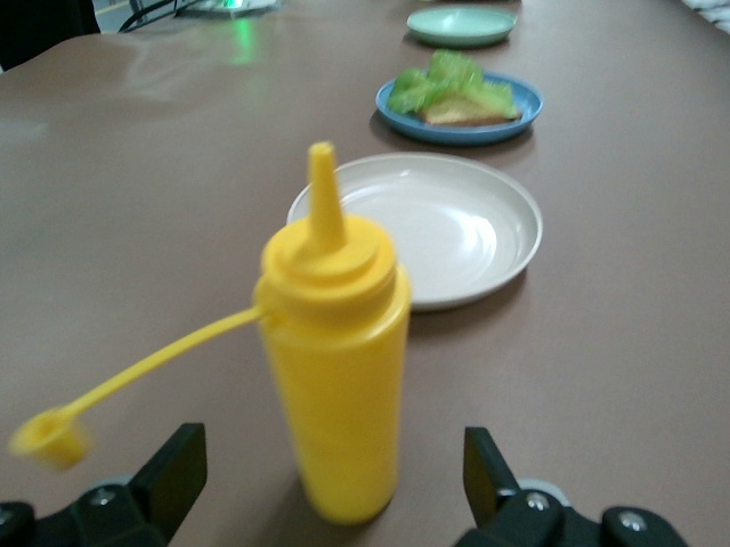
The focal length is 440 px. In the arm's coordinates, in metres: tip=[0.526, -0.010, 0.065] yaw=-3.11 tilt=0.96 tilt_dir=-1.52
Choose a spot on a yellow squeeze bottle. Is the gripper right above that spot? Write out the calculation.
Yellow squeeze bottle: pixel (333, 290)
Going straight down, the gripper lands at: (338, 435)
Error right in the image ≈ 0.004 m
Error up in the image ≈ 0.000 m
Image right, in the arm's axes = (cos(yaw), sin(yaw)) = (cos(-3.11), sin(-3.11)) = (-1.000, -0.032)
Image up, in the arm's axes = (-sin(yaw), cos(yaw)) = (0.032, -1.000)
Move = error right * image right + error up * image up = 0.004 * (-1.000, -0.032) + 0.000 * (0.032, -1.000) = (-0.004, 0.000) m
Goal = tip + move = (0.526, -0.010) + (-0.004, 0.000) = (0.522, -0.010) m
Length of the move = sqrt((-0.004)^2 + 0.000^2) = 0.004 m
Lined up (within 0.02 m)? 0.004 < 0.02, so yes
